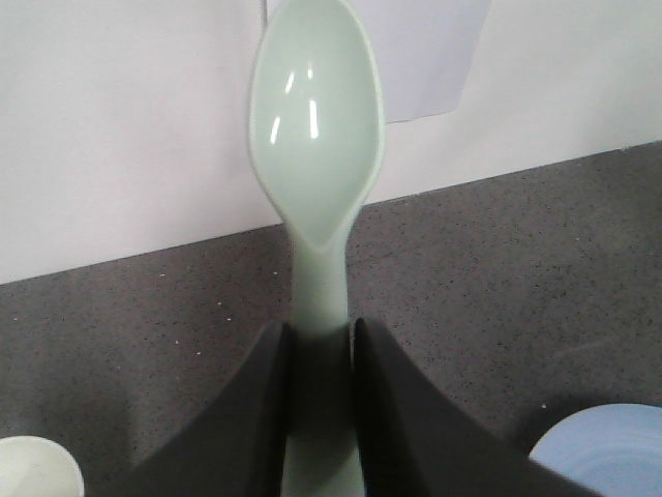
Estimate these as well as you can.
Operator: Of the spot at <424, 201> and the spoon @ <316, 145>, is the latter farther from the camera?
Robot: no
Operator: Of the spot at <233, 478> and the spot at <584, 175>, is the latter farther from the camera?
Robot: yes
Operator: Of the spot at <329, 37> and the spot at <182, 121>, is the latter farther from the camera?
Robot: yes
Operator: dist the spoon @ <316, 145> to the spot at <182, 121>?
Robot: approximately 13.4 inches
